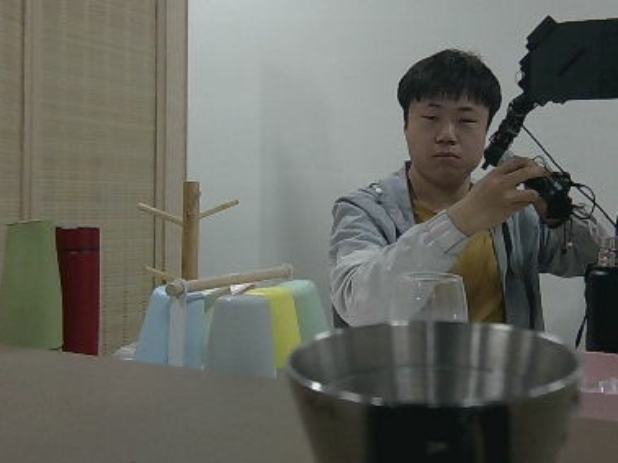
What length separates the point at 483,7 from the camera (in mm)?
2491

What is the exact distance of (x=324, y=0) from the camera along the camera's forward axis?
2.733m

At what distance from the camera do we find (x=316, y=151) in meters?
2.751

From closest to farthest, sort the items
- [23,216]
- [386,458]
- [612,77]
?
[386,458], [612,77], [23,216]

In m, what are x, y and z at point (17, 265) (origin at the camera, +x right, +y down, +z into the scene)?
(-0.330, 0.039, 0.894)

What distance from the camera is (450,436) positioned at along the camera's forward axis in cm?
14.1

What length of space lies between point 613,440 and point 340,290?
2.918ft

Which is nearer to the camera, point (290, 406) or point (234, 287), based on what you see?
point (290, 406)

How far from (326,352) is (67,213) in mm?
1747

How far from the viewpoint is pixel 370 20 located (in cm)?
265.9

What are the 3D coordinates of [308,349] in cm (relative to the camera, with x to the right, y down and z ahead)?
(0.0, 2.9, 18.5)

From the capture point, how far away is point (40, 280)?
0.897 meters

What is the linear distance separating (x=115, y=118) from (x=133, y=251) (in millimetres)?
342

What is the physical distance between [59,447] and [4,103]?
1.307m

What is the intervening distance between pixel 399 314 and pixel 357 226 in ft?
2.500

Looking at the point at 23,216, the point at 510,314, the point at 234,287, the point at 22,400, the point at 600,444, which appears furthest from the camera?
the point at 23,216

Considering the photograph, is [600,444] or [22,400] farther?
[22,400]

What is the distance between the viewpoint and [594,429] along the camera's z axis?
20.80 inches

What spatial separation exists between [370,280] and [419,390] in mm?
1096

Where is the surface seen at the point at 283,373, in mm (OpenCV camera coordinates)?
(-27, 154, 830)

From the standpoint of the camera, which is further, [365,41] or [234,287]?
[365,41]

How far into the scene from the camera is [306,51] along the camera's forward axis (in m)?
2.764

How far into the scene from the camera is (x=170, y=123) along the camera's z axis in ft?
6.989
